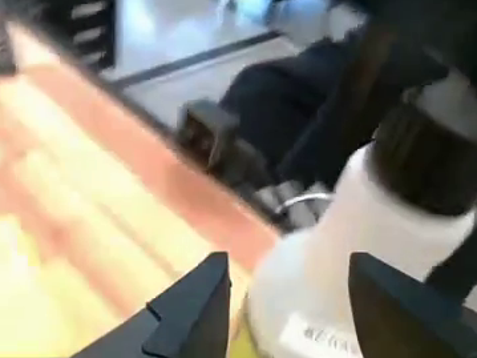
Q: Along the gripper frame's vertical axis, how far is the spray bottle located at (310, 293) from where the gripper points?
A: Down by 22 mm.
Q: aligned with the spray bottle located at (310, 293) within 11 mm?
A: No.
